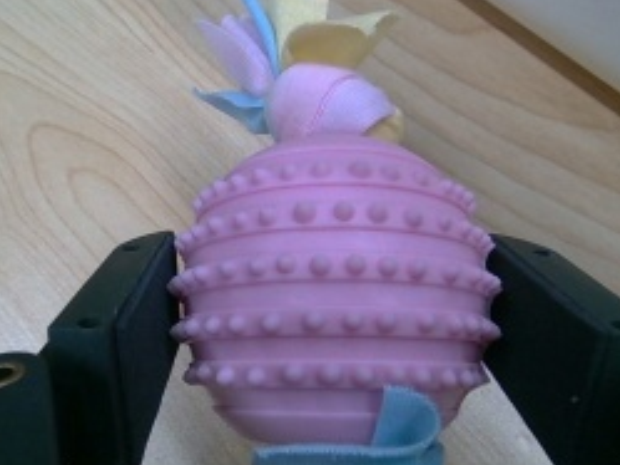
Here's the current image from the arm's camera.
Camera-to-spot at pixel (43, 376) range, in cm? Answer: 6.3
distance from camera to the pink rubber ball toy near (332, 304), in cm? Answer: 7.3
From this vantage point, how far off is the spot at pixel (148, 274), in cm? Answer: 8.4
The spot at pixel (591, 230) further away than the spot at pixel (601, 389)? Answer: Yes.
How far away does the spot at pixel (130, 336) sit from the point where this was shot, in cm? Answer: 7.3
